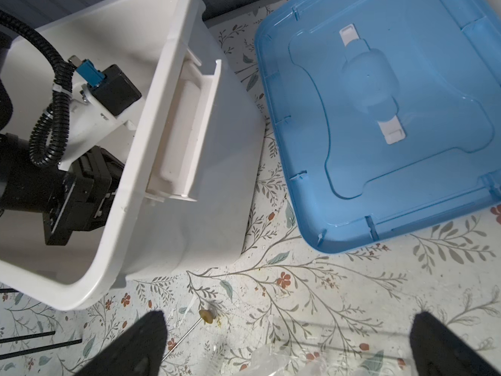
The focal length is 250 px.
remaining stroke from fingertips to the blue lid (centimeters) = 18.8
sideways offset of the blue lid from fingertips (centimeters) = 13.9 right
